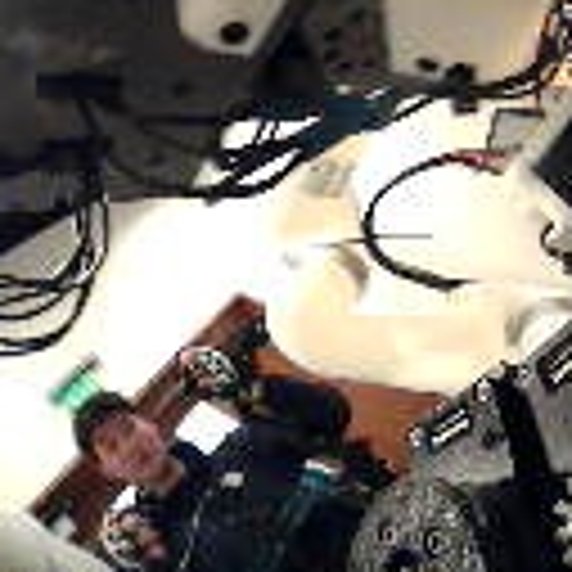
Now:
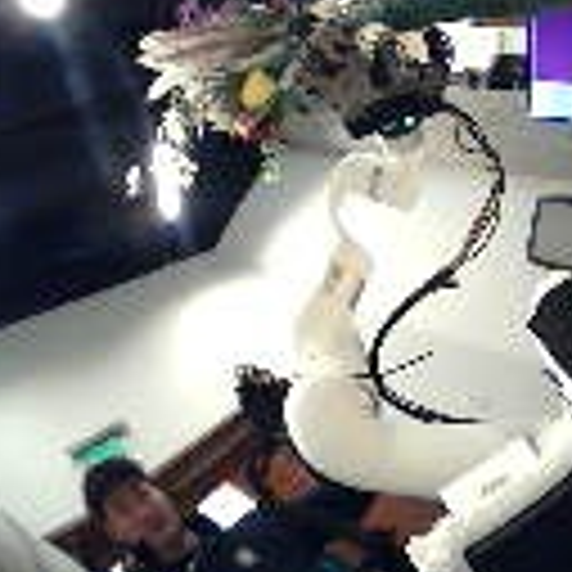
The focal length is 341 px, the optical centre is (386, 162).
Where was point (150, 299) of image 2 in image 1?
[108, 225]
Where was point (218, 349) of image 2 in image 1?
[181, 268]
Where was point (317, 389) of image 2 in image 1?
[293, 303]
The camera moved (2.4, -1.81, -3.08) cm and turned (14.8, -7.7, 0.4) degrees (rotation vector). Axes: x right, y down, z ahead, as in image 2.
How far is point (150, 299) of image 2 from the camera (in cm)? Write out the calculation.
Same point in image 1: (108, 225)
Lens distortion: too large to triangulate
Depth ~ 212.0 cm
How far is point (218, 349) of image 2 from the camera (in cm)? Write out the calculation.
Same point in image 1: (181, 268)
Lens distortion: too large to triangulate
Depth ~ 176.6 cm
